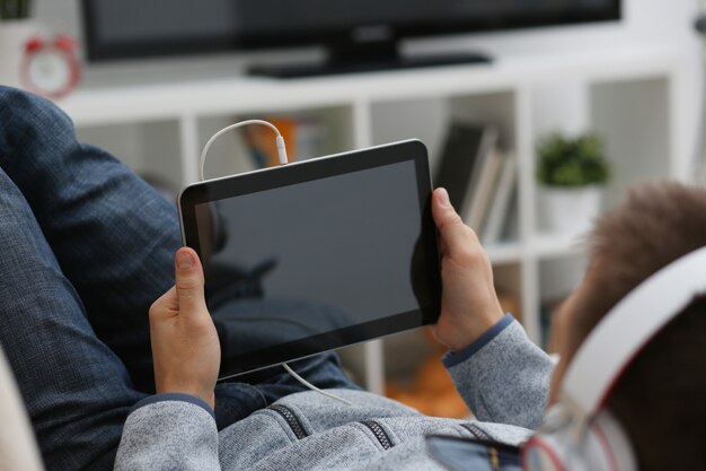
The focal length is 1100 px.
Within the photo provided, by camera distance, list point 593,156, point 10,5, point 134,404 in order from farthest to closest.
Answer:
point 593,156, point 10,5, point 134,404

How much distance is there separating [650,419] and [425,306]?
1.48ft

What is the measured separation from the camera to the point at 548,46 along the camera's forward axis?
285 centimetres

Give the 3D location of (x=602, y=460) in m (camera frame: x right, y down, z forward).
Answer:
(0.13, 0.12, 0.59)

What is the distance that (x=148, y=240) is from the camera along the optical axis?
1.02 meters

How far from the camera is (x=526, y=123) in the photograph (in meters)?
2.48

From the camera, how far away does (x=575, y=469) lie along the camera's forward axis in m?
0.60

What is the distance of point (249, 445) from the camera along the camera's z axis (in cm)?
91

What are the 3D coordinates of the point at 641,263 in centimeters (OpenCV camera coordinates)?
(16, 2, 63)

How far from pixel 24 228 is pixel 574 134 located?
2.16 m

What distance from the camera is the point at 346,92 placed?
2.33 m

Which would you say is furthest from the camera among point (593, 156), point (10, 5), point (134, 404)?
point (593, 156)

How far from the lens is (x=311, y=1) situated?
8.11 ft

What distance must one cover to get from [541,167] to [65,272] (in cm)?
184

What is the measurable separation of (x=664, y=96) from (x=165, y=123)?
1.21 m

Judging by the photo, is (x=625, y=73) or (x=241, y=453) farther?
(x=625, y=73)

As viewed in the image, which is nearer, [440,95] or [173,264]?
[173,264]

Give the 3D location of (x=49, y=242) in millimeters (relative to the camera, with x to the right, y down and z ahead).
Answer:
(-274, 6, 996)

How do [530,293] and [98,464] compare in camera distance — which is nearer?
[98,464]

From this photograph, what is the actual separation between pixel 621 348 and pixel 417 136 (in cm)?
223

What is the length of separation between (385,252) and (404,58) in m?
1.63

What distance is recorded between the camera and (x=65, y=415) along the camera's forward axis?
0.88 m

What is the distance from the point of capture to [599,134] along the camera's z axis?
2.87 m
